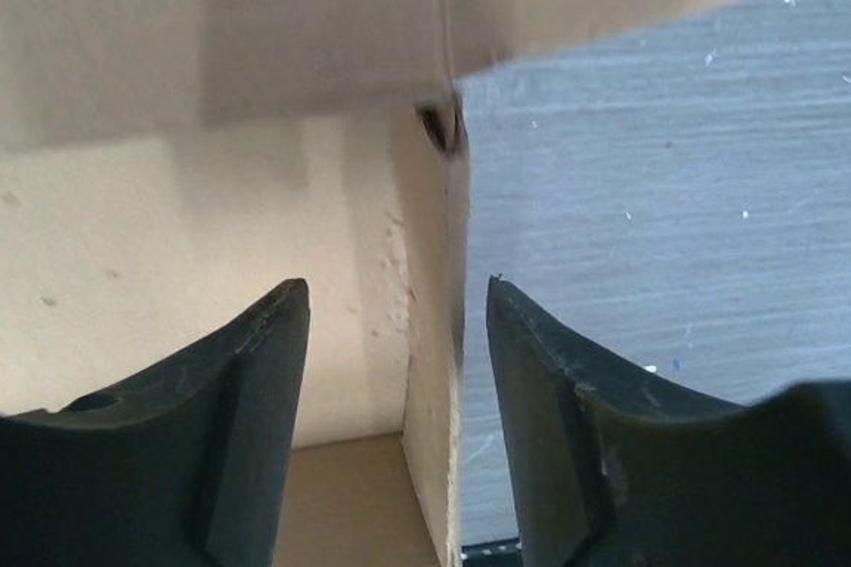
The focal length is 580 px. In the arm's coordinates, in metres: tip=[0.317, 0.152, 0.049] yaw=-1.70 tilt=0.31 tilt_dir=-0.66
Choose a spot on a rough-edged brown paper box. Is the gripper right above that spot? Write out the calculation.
Rough-edged brown paper box: at (138, 9)
Spot straight below the gripper: (374, 205)
Error right in the image: about -0.054 m
Error up in the image: about 0.065 m
Image right, in the arm's axes = (cos(yaw), sin(yaw)) = (cos(-1.70), sin(-1.70)) = (-0.129, -0.992)
Image up, in the arm's axes = (-sin(yaw), cos(yaw)) = (0.992, -0.129)
Move = error right * image right + error up * image up = -0.054 * (-0.129, -0.992) + 0.065 * (0.992, -0.129) = (0.071, 0.045) m
Goal = tip + move = (0.317, 0.152) + (0.071, 0.045) = (0.388, 0.197) m
Distance to move = sqrt(0.071^2 + 0.045^2) = 0.084 m
Lined up (within 0.02 m)? 0.084 >= 0.02, so no
